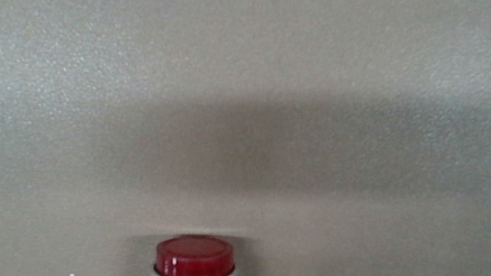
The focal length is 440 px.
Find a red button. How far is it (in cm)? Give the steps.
Position in the image: (184, 257)
Edges: (156, 258), (233, 258)
Size in the image = 233 - 156 = 77 px
Real size ≈ 2.2 cm
Distance = focal length · real size / size in the image = 440 · 2.2 / 77 = 12.6 cm
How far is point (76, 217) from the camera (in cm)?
14.2
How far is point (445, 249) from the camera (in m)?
0.149
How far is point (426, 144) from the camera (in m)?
0.141
